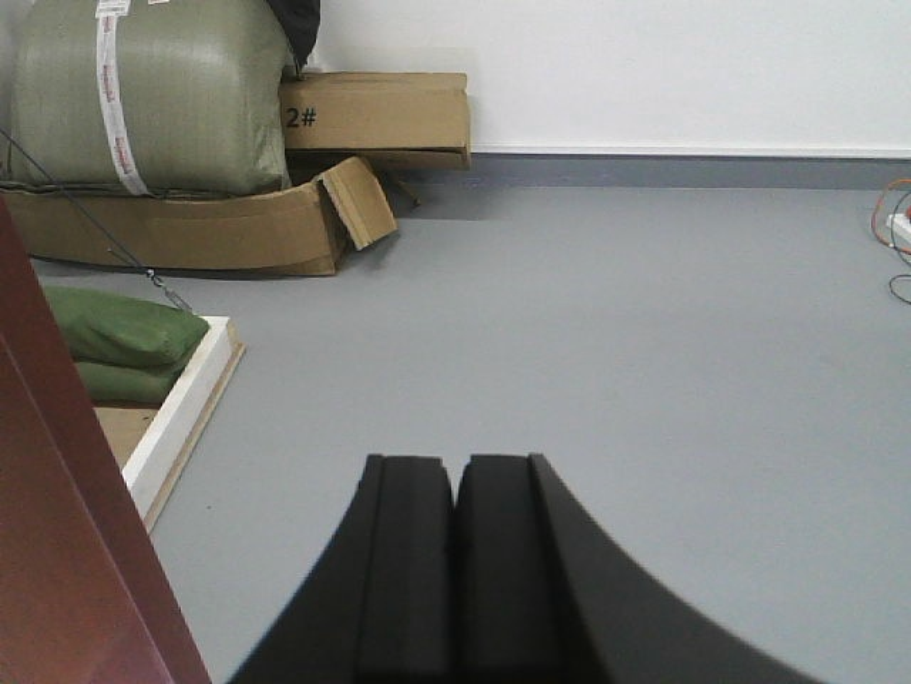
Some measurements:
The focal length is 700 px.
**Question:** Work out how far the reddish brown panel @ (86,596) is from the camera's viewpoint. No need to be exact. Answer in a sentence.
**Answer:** The depth is 0.52 meters.

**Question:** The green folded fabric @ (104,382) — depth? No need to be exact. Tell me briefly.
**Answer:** Around 1.41 meters.

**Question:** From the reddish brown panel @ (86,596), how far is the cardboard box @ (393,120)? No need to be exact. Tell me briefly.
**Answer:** Roughly 1.55 meters in a straight line.

